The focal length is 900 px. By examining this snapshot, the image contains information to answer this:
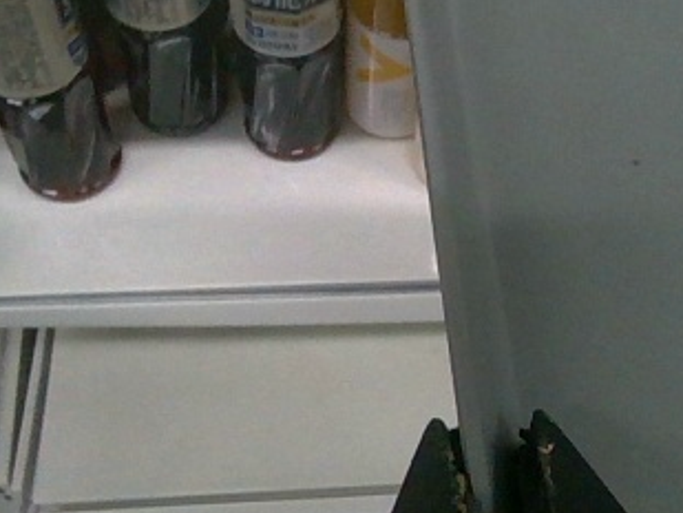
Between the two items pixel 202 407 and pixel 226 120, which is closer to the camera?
pixel 226 120

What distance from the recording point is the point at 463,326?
0.102 metres

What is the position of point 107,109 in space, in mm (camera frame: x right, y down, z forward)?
(-161, -102, 624)

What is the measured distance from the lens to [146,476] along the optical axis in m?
0.758

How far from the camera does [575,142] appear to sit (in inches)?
4.93

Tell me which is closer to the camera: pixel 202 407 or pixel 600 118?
pixel 600 118

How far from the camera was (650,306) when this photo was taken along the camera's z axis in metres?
0.112

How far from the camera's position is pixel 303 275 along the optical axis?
1.844 ft

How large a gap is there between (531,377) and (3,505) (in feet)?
2.489

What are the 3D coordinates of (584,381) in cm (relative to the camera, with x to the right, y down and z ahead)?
(3.0, 1.5, 10.8)

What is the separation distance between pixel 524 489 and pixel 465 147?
0.175 ft

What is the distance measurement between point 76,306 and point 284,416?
0.274 meters

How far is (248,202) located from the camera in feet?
1.930

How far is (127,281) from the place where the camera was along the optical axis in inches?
22.11

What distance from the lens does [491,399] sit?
0.099 m

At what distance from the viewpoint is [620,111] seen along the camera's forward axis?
12.8 centimetres

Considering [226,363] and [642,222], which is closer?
[642,222]

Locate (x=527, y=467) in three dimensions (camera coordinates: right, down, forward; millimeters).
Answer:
(18, 21, 88)

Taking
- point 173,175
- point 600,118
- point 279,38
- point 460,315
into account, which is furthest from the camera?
point 173,175

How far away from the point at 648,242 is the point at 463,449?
46 millimetres

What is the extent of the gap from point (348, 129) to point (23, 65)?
0.717 feet

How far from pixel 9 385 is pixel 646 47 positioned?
76.7 centimetres

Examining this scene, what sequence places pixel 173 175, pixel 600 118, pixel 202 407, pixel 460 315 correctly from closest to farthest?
pixel 460 315, pixel 600 118, pixel 173 175, pixel 202 407
